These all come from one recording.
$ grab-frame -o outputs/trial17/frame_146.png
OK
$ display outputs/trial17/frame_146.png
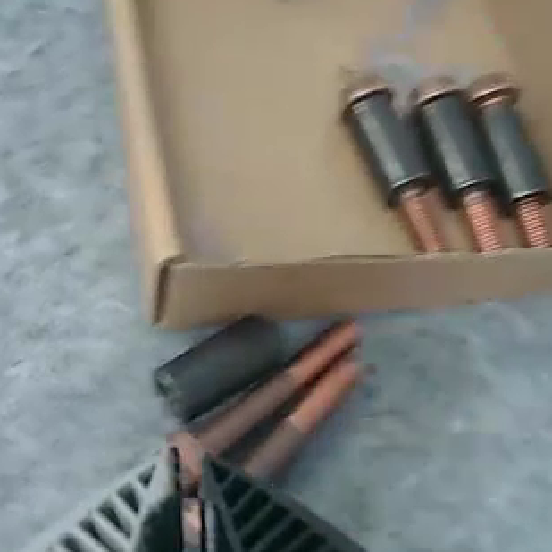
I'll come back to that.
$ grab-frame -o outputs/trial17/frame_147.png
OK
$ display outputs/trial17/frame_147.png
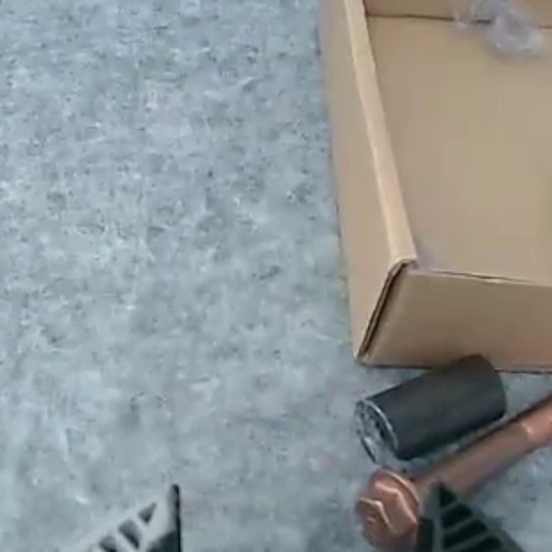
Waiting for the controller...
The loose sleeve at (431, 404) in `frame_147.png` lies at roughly eighteen centimetres from the camera.
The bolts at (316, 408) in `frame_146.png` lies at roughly twenty-three centimetres from the camera.
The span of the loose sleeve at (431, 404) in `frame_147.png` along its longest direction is three centimetres.
